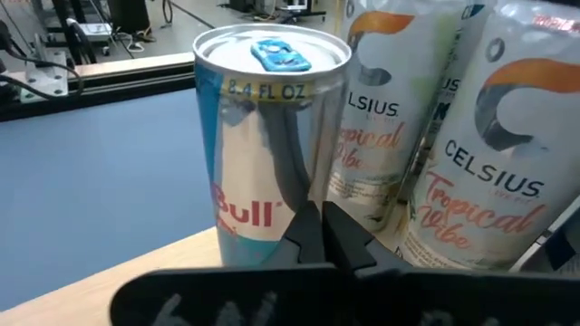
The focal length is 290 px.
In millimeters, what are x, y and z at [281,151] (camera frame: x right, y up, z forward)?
(-4, 4, 100)

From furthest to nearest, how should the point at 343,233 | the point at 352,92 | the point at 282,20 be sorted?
the point at 282,20
the point at 352,92
the point at 343,233

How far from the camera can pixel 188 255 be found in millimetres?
189

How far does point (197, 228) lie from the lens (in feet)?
0.811

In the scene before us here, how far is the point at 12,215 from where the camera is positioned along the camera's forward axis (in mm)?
252

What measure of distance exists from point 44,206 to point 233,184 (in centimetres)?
25.4

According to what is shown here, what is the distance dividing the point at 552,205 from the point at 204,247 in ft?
0.602

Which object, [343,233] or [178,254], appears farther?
[178,254]

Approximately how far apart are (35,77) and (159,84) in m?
0.159

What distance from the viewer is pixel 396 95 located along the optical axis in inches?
5.64

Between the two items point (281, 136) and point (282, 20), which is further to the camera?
point (282, 20)

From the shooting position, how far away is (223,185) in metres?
0.112

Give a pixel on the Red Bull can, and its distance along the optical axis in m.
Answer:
(263, 213), 0.113 m

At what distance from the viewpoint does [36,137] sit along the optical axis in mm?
350

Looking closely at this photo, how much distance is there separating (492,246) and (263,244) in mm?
99

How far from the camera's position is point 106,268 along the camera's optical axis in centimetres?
21.4

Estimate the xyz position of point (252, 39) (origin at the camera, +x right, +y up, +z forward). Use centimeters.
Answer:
(-1.6, 4.8, 11.3)

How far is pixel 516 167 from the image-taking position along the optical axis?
10.5 cm
